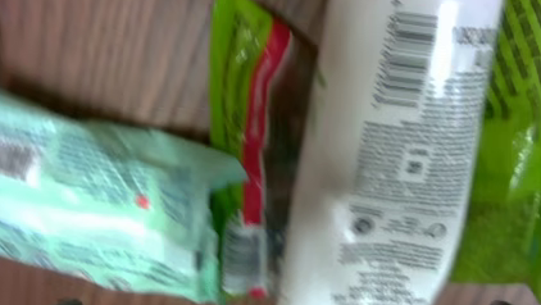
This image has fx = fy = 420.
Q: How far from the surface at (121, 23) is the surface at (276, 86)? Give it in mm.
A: 80 millimeters.
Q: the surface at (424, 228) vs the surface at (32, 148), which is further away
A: The surface at (32, 148).
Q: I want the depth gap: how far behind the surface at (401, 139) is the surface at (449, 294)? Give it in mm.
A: 78 millimeters.
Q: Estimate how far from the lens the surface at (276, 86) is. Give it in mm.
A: 162 millimeters.
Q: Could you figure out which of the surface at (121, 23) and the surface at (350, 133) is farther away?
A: The surface at (121, 23).
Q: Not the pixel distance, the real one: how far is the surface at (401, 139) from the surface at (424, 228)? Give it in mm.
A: 34 millimeters.
